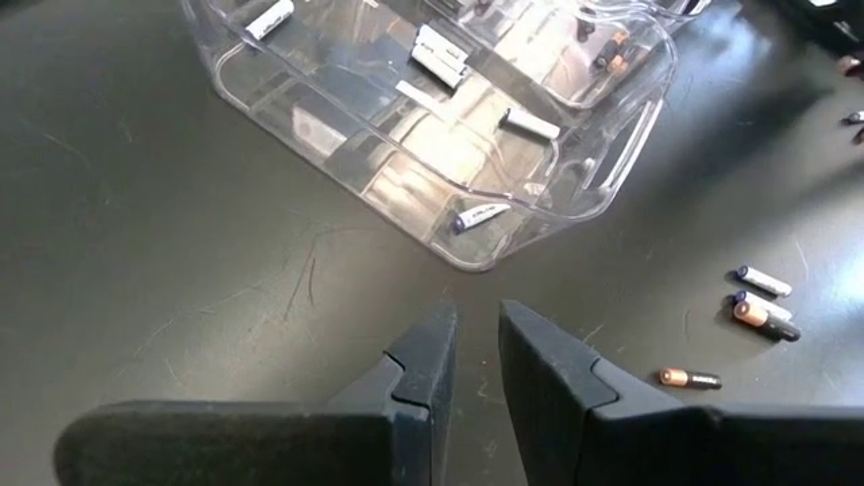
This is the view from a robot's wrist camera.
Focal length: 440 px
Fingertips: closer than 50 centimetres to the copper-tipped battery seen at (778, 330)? Yes.
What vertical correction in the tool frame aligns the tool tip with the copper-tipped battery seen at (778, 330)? Down by 10.8 centimetres.
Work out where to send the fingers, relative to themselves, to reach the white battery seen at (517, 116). Right by 5.0 centimetres / up by 3.6 centimetres / forward by 24.2 centimetres.
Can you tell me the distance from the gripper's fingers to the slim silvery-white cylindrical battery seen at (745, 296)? 30.1 centimetres.
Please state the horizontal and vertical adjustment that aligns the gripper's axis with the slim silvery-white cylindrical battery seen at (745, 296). Right by 21.6 centimetres / down by 8.7 centimetres.
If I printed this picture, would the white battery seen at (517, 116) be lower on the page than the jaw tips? No.
